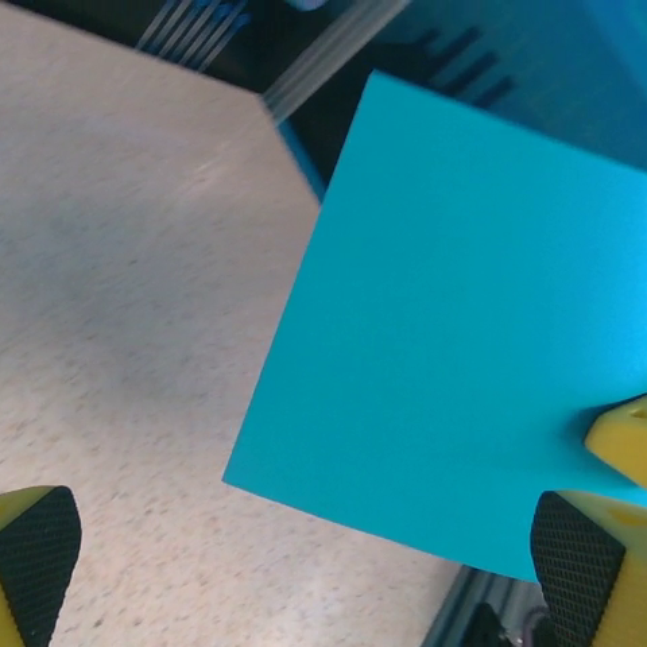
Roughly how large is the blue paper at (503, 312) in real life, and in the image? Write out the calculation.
Real span ≈ 15.5 cm
Opposite edges: (418, 548), (564, 145)
Apparent span = √((564 - 418)² + (548 - 145)²) = 429 px
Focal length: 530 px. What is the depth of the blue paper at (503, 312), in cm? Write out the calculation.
Depth = focal length × real span / apparent span = 530 × 15.5 / 429 = 19.1 cm
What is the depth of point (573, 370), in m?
0.18
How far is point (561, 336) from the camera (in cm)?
18.2
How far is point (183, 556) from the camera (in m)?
0.35
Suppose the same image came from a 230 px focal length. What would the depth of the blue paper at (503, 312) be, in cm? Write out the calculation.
Depth = focal length × real span / apparent span = 230 × 15.5 / 429 = 8.3 cm
